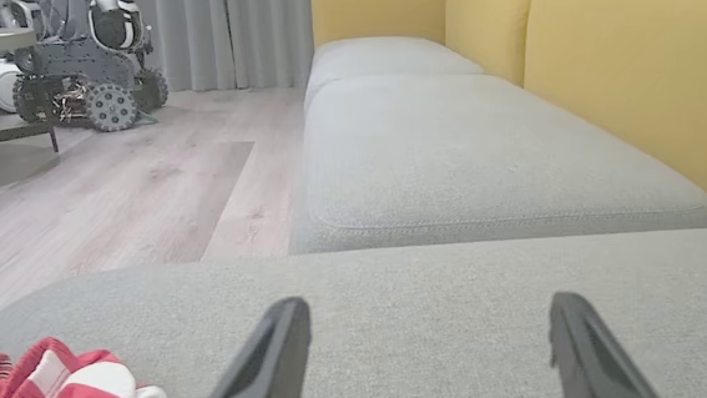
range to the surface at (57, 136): 2.724m.
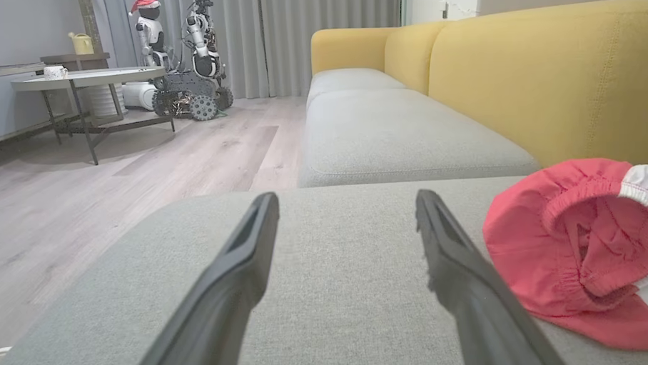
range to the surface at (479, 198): 0.496m.
